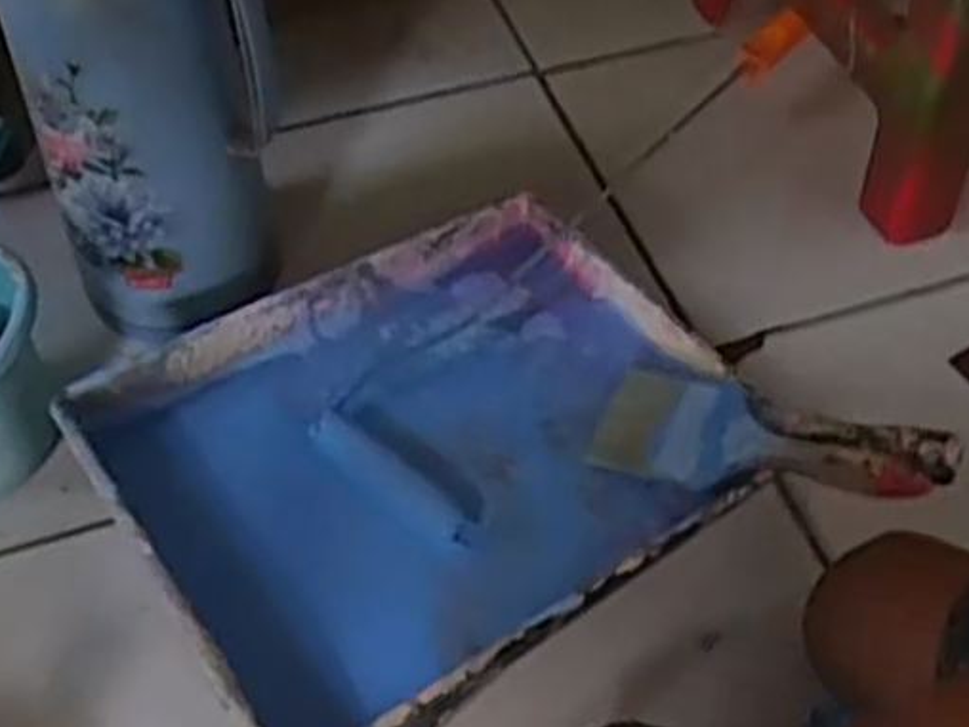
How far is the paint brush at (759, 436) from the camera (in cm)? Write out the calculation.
Edges: (606, 402), (953, 481)
True size across the view ≈ 20.5 cm
Size in the image = √((953 - 606)² + (481 - 402)²) = 356 px
Focal length ≈ 1240 px
Depth = focal length × true size / size in the image = 1240 × 20.5 / 356 = 71.4 cm
